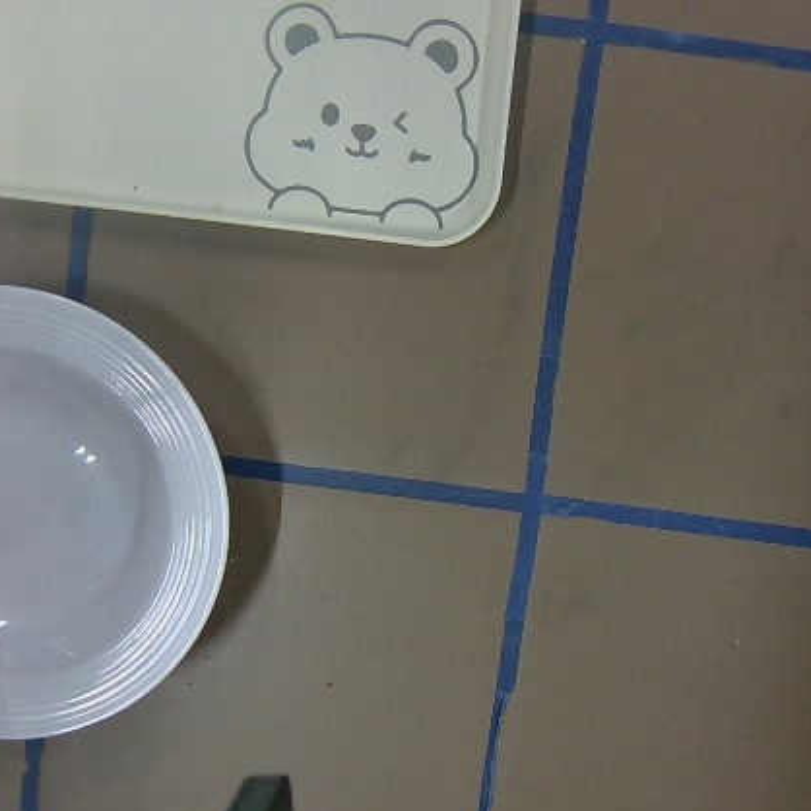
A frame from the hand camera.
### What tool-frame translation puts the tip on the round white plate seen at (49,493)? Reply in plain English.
The end effector reaches the round white plate seen at (49,493) with its fingertips after moving 24.2 centimeters to the left, 1.0 centimeters up and 30.5 centimeters forward.

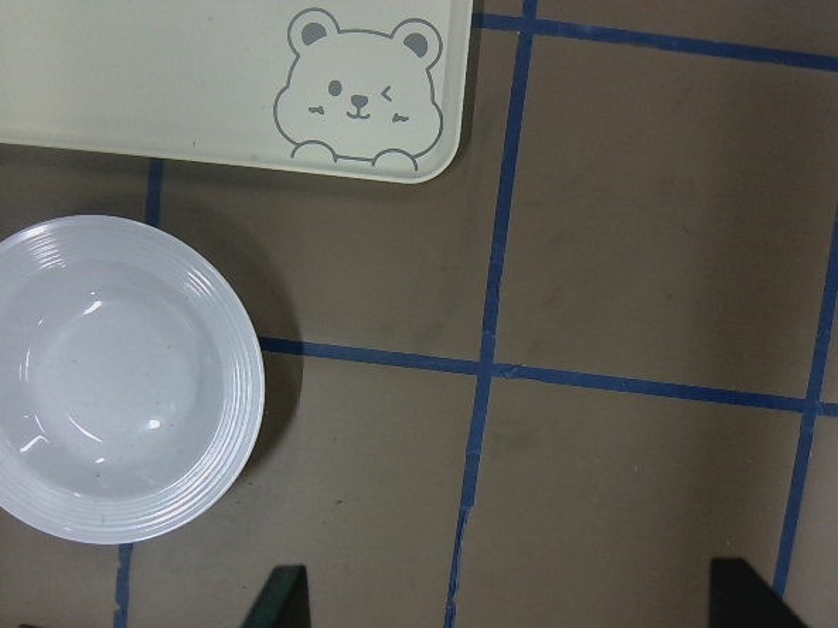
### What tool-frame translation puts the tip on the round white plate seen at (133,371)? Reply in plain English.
The end effector reaches the round white plate seen at (133,371) with its fingertips after moving 24.1 centimeters to the left, 0.1 centimeters up and 30.7 centimeters forward.

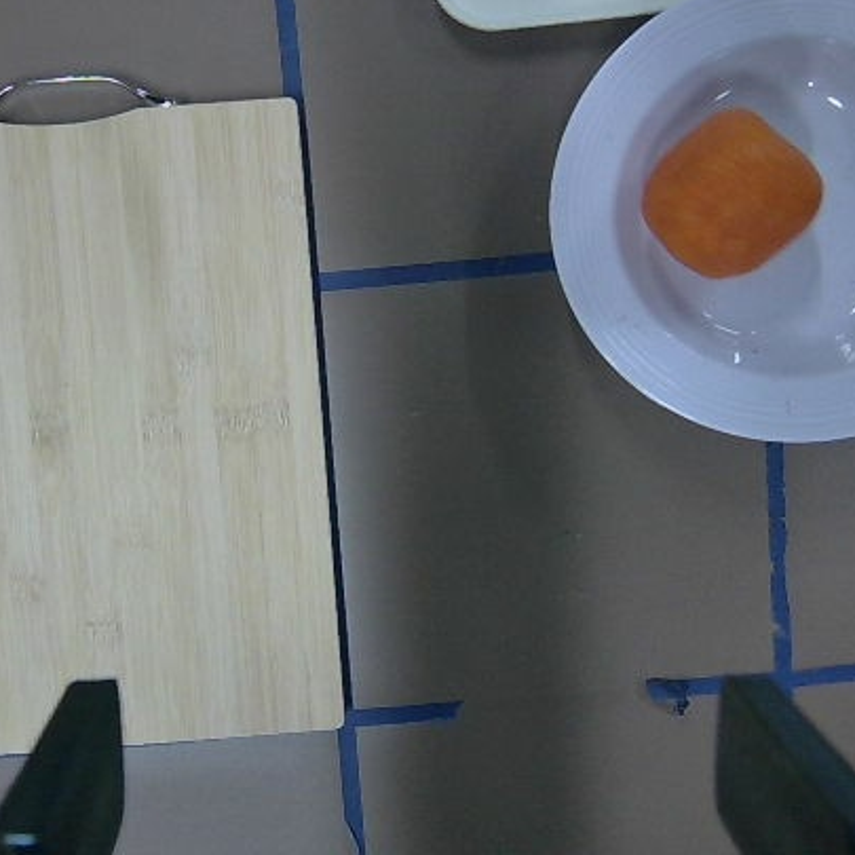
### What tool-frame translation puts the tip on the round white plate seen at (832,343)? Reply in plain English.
The end effector reaches the round white plate seen at (832,343) with its fingertips after moving 24.6 centimeters to the right, 2.2 centimeters up and 36.0 centimeters forward.

